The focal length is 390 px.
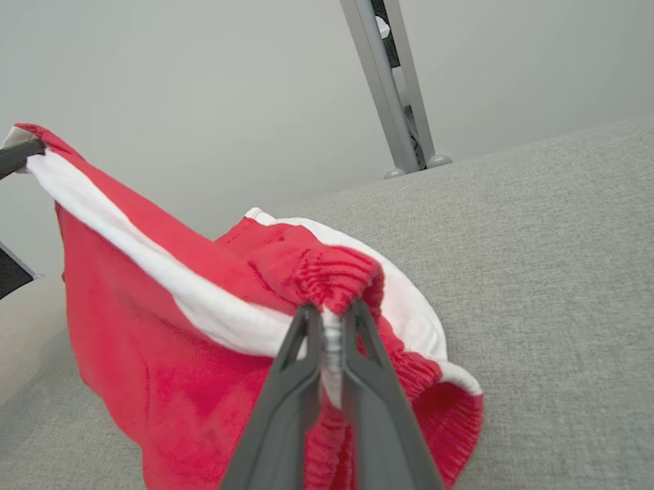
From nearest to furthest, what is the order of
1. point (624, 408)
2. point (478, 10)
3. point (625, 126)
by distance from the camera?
point (624, 408)
point (625, 126)
point (478, 10)

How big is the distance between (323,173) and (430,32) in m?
0.265

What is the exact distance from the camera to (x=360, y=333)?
0.089 m

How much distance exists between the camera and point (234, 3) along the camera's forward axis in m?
0.527

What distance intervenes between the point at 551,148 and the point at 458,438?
24.8 cm

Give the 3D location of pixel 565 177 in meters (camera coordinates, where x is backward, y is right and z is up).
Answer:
(-0.258, 0.157, 0.044)

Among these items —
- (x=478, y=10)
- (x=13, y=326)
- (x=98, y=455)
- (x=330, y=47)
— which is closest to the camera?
(x=98, y=455)

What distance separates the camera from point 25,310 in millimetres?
454

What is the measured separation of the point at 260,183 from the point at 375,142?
21.9 centimetres

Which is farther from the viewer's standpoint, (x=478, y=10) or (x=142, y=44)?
(x=142, y=44)

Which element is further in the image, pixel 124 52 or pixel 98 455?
pixel 124 52

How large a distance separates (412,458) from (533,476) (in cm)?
10.4

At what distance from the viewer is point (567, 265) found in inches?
7.71

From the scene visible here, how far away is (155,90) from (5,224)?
21.94 inches

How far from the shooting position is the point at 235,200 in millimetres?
738

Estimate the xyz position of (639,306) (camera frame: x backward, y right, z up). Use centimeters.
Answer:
(-16.4, 13.2, -2.6)

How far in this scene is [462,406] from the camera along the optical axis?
142 millimetres

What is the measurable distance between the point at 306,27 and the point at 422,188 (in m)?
0.343

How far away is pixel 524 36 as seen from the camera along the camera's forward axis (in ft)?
1.608

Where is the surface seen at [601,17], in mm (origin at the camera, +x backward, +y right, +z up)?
(-459, 329, 272)

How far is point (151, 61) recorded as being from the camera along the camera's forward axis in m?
0.597

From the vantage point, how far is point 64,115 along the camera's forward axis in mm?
682

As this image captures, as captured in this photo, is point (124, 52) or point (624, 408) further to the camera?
point (124, 52)
